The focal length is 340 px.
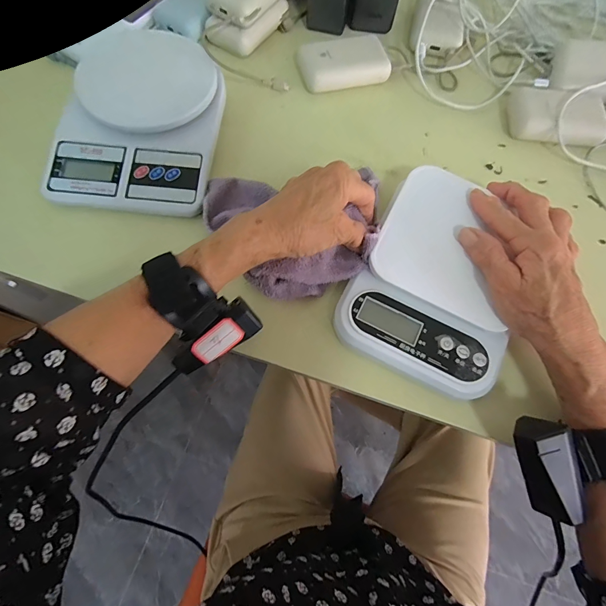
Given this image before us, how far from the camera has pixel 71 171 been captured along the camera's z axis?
0.341 meters

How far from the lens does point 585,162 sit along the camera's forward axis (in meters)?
0.379

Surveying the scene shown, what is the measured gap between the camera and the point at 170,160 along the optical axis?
34.3cm

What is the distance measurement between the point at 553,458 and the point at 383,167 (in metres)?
0.306

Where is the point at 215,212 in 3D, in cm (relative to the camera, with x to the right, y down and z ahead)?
(-8.5, -8.8, 33.1)

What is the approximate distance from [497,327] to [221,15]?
0.459 meters

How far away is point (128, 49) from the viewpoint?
1.239ft

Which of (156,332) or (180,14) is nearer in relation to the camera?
(156,332)

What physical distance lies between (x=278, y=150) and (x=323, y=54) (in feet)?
0.427

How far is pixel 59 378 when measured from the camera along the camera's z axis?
0.191 meters

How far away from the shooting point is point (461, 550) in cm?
45.8

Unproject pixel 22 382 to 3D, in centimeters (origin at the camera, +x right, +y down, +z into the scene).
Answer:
(-15.0, 4.2, 18.3)

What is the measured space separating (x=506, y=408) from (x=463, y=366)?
0.057 m

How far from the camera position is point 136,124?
352 millimetres

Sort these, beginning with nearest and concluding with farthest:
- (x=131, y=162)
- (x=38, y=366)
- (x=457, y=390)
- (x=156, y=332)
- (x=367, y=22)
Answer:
(x=38, y=366) < (x=156, y=332) < (x=457, y=390) < (x=131, y=162) < (x=367, y=22)

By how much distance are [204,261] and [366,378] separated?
0.553 feet

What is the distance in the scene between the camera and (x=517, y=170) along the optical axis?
37.9cm

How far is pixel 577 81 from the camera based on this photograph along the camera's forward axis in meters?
0.399

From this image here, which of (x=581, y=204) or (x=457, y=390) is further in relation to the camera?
(x=581, y=204)

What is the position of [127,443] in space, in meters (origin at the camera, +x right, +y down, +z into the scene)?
(-0.503, 0.402, 0.980)

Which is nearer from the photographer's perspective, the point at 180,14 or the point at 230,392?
the point at 180,14

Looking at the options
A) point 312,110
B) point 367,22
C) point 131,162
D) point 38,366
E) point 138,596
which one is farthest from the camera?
point 138,596

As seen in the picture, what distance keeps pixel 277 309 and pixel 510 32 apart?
0.479m
